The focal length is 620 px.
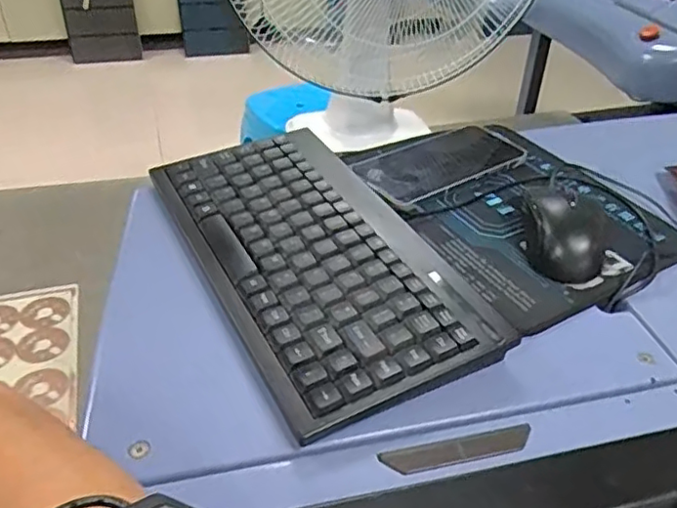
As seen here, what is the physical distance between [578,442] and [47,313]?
2.235 feet

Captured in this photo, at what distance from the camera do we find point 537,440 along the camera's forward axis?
34.1 centimetres

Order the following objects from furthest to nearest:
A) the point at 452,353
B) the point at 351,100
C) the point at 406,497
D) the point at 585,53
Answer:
1. the point at 585,53
2. the point at 351,100
3. the point at 452,353
4. the point at 406,497

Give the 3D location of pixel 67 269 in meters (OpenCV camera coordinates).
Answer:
(-0.370, 0.021, 0.865)

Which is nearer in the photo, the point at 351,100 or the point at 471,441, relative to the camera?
the point at 471,441

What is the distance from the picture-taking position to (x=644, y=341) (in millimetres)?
403

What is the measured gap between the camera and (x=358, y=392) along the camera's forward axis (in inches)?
13.21

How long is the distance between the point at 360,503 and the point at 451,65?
784mm

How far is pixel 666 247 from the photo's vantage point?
0.485 m

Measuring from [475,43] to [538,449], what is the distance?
0.742 m

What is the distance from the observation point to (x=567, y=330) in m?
0.409

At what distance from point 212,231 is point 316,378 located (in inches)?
6.33

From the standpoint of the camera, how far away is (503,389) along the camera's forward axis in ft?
1.219

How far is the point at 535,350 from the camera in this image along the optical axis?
393 millimetres

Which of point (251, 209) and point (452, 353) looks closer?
point (452, 353)

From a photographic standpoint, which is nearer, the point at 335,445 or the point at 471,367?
the point at 335,445

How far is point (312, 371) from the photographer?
1.142ft

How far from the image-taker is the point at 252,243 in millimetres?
434

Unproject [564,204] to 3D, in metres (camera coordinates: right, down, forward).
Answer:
(0.172, -0.038, 0.469)

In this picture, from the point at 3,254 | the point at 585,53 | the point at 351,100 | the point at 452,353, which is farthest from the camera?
the point at 585,53

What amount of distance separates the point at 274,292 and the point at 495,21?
70.3cm

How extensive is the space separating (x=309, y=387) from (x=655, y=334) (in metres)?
0.240

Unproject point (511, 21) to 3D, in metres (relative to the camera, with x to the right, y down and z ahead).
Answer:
(0.264, -0.354, 0.939)
